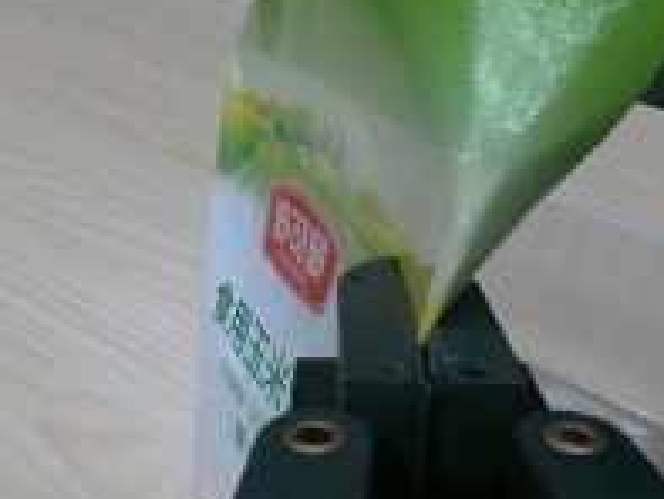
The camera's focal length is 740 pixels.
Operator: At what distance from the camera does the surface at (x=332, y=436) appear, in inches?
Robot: Approx. 2.8 in.
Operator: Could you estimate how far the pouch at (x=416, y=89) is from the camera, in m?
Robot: Approx. 0.094 m.
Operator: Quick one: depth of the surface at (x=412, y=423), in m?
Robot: Approx. 0.078 m.
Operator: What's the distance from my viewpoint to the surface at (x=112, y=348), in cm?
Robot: Approx. 35.8 cm.
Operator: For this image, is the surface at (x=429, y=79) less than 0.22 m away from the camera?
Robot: Yep.
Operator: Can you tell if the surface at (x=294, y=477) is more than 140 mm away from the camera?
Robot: Nope.
